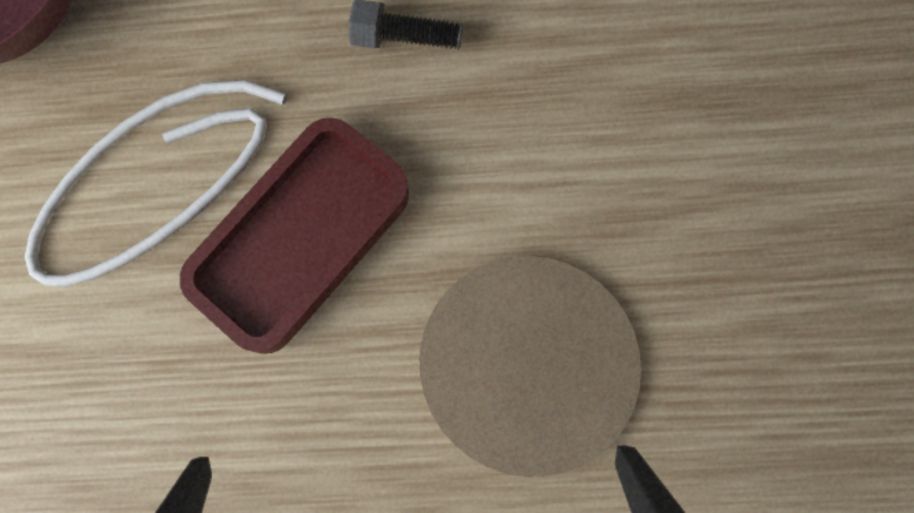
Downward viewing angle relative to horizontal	78°
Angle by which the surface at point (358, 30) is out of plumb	30°
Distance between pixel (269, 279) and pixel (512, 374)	4 inches
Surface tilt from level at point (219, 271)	0°
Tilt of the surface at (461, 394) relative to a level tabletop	0°
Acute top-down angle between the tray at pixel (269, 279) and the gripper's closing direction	48°
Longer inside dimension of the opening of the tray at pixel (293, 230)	3 inches
